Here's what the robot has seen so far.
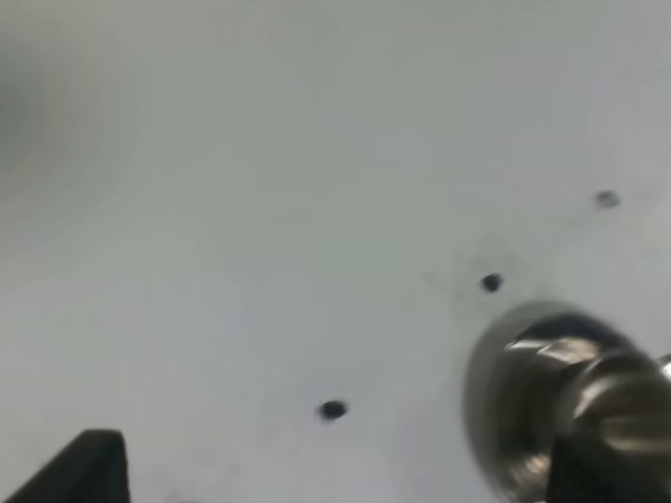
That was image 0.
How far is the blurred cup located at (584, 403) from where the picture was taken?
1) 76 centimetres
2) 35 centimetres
2) 35 centimetres
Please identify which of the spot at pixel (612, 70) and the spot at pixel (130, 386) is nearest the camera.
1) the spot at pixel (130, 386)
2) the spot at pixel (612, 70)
1) the spot at pixel (130, 386)
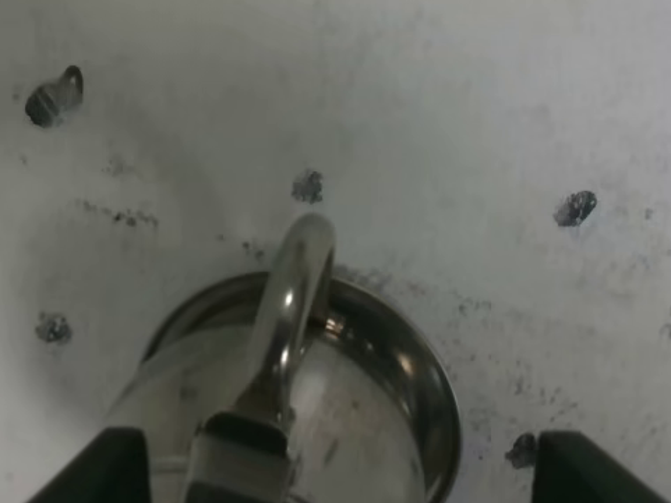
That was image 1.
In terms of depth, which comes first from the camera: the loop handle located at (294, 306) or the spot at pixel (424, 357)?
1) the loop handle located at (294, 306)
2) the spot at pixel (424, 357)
1) the loop handle located at (294, 306)
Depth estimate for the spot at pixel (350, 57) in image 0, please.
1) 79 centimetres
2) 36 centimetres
2) 36 centimetres
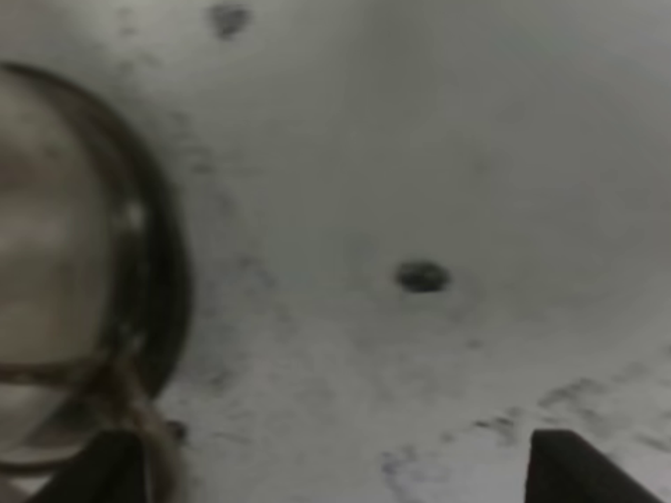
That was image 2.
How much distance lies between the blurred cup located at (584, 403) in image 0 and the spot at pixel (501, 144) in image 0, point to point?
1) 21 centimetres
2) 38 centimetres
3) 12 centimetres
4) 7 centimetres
3) 12 centimetres
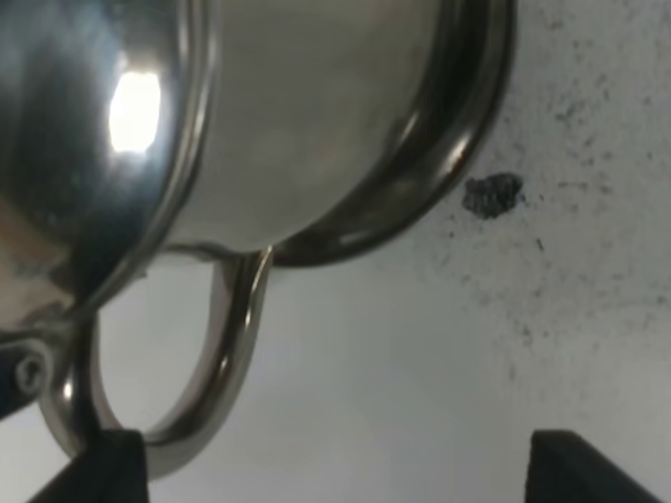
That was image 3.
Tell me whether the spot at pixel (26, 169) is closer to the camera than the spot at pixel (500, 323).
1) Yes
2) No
1) Yes
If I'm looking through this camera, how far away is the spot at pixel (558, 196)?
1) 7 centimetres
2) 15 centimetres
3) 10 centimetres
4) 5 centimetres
2) 15 centimetres
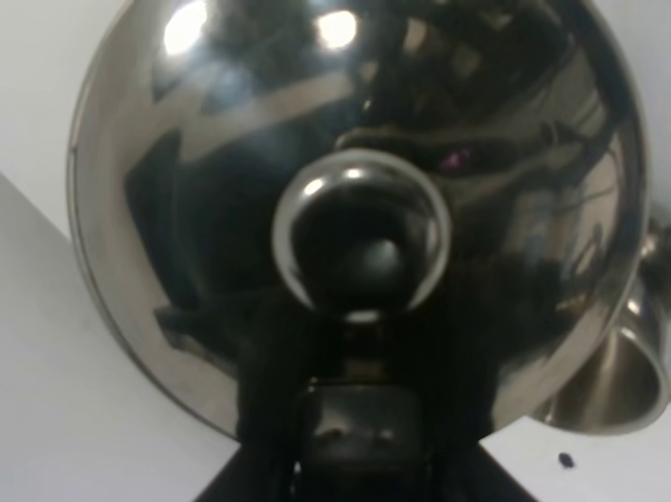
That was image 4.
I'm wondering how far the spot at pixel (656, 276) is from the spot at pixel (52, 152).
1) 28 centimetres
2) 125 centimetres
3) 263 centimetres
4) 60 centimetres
1) 28 centimetres
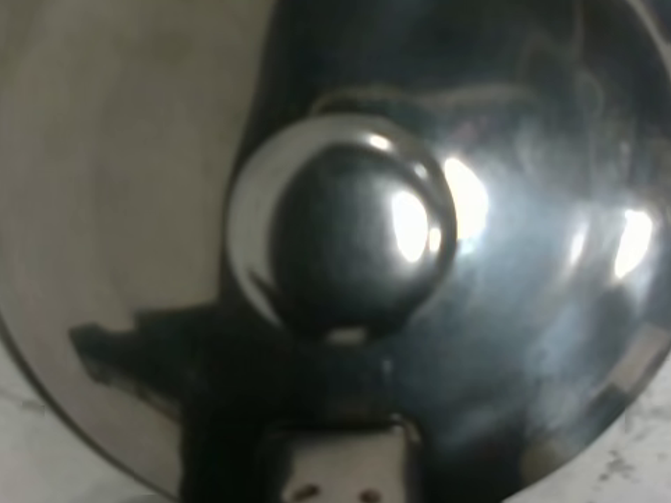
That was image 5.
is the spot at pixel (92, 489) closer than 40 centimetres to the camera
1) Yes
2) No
1) Yes
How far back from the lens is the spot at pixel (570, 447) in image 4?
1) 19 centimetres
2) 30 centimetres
2) 30 centimetres
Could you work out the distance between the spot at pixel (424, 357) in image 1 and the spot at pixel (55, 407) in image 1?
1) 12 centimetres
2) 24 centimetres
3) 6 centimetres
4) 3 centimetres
1) 12 centimetres
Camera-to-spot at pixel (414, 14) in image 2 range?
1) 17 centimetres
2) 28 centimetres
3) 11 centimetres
1) 17 centimetres
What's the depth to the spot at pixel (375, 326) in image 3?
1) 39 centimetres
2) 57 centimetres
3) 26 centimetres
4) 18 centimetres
4) 18 centimetres
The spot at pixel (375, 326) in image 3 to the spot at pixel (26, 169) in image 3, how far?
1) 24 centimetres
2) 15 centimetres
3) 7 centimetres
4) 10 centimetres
4) 10 centimetres
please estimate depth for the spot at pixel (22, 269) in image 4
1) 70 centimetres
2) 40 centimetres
2) 40 centimetres
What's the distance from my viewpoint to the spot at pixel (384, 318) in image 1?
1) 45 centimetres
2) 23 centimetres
2) 23 centimetres
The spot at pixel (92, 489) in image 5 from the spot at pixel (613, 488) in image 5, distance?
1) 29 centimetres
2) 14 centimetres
2) 14 centimetres
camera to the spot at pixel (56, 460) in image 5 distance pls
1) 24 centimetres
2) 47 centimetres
1) 24 centimetres
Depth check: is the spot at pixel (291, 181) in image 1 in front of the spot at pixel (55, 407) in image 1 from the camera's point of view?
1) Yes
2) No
1) Yes
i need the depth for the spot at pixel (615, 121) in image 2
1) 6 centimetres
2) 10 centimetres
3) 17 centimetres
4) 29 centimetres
3) 17 centimetres
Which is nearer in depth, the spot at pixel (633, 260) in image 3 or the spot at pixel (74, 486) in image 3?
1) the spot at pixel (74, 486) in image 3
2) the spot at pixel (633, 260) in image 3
1) the spot at pixel (74, 486) in image 3
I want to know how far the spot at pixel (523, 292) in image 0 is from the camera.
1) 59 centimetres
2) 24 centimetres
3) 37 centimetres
3) 37 centimetres
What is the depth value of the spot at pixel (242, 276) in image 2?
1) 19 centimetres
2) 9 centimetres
1) 19 centimetres
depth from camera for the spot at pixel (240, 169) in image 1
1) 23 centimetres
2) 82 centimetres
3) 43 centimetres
1) 23 centimetres
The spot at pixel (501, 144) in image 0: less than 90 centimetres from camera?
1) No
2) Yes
2) Yes
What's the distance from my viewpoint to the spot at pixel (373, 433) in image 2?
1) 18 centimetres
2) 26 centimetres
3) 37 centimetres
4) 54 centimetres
1) 18 centimetres
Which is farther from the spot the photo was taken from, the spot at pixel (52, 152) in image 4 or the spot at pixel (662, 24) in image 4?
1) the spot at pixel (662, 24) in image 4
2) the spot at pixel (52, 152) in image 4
2) the spot at pixel (52, 152) in image 4
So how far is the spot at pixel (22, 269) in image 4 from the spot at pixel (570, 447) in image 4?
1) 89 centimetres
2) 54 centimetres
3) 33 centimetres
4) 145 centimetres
3) 33 centimetres
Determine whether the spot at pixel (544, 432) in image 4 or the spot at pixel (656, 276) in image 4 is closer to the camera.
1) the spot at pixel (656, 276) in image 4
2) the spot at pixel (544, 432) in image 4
1) the spot at pixel (656, 276) in image 4
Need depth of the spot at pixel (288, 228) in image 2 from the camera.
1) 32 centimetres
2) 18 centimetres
2) 18 centimetres
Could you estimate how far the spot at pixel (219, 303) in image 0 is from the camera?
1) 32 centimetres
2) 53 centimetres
1) 32 centimetres
